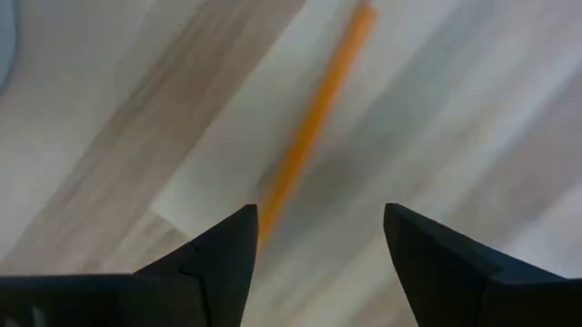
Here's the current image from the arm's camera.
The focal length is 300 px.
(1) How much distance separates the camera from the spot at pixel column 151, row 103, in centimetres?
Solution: 11.9 centimetres from the camera.
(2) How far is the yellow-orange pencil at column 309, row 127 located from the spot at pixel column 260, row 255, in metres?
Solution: The distance is about 0.061 metres.
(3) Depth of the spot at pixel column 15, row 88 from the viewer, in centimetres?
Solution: Somewhere near 11.9 centimetres.
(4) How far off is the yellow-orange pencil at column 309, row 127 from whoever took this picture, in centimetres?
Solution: Approximately 12.0 centimetres.
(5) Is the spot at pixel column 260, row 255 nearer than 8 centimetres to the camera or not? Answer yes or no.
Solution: No
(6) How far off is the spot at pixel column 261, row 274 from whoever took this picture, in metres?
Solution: I'd estimate 0.133 metres.
